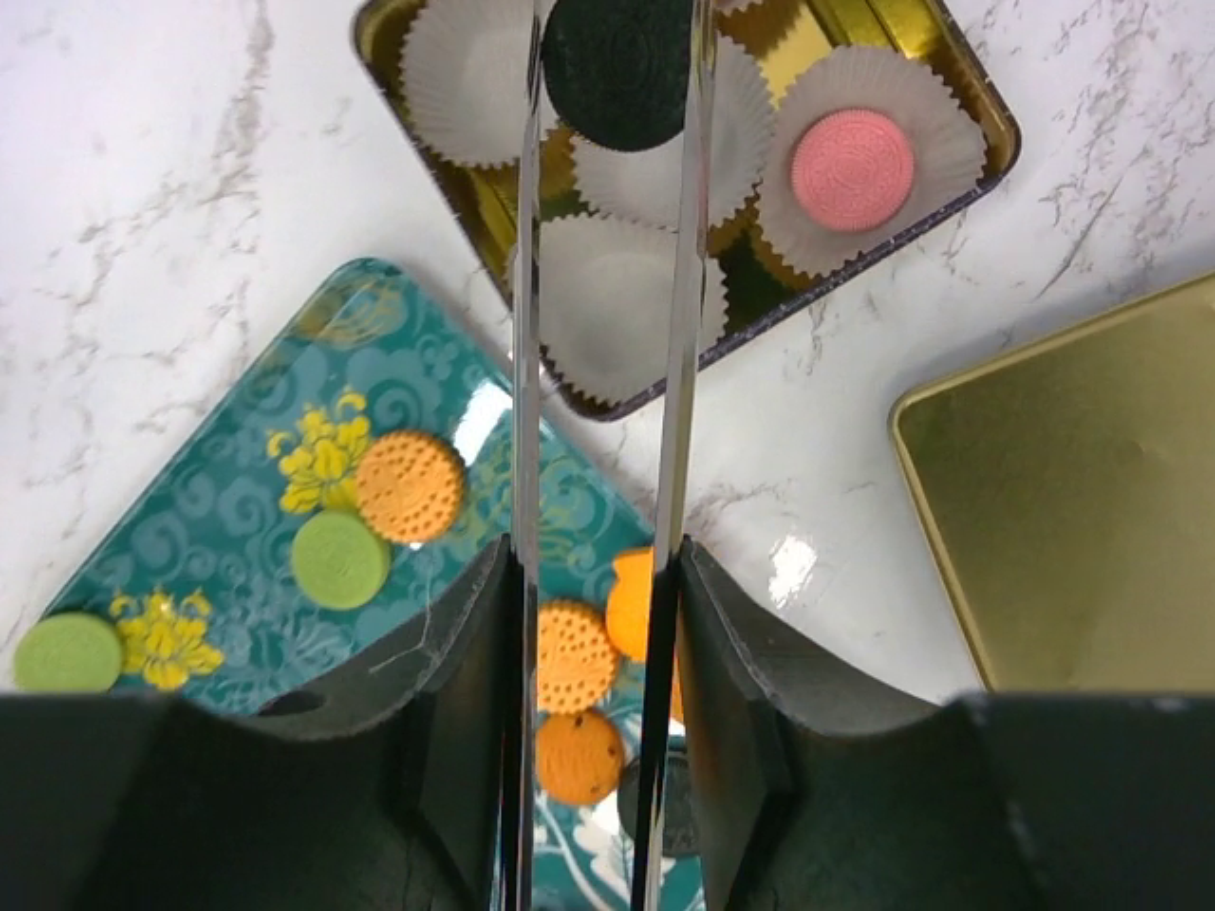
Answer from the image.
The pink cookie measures 44 mm across.
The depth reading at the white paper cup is 298 mm.
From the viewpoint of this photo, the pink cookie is 271 mm away.
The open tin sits 235 mm from the camera.
